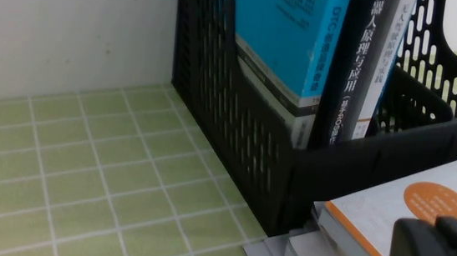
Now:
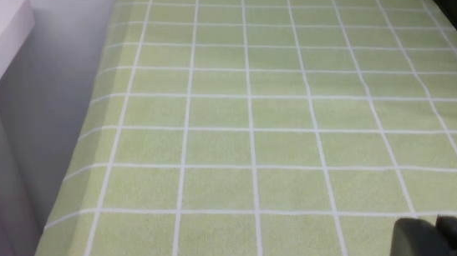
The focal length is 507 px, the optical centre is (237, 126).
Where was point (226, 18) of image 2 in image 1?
out of view
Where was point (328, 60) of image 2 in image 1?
[76, 187]
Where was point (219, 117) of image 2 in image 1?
out of view
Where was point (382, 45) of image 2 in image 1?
[131, 158]
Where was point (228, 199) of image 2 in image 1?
out of view
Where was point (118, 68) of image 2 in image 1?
out of view
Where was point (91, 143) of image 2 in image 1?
out of view
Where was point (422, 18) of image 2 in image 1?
[170, 120]
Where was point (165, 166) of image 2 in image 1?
out of view
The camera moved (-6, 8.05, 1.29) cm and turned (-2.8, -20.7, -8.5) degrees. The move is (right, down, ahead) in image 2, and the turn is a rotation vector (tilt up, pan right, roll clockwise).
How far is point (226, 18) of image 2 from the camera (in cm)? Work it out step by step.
In image 1: out of view, so can't triangulate
Depth ≈ 50.8 cm
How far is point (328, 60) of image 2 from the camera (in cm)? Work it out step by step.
In image 1: (76, 187)
Lens distortion: small
With the camera's turn undone = (76, 187) rotated by (2.8, 20.7, 8.5) degrees = (259, 150)
Parallax in y = 150 - 60 = 90 px
Pixels from centre = 150 - 126 = 24 px
Depth = (focal length × move down - pixels from centre × move ahead) / parallax = (507 × 8.05 - 24 × 1.29) / 90 = (4081.35 - 30.96) / 90 = 4050.39 / 90 = 45.0 cm
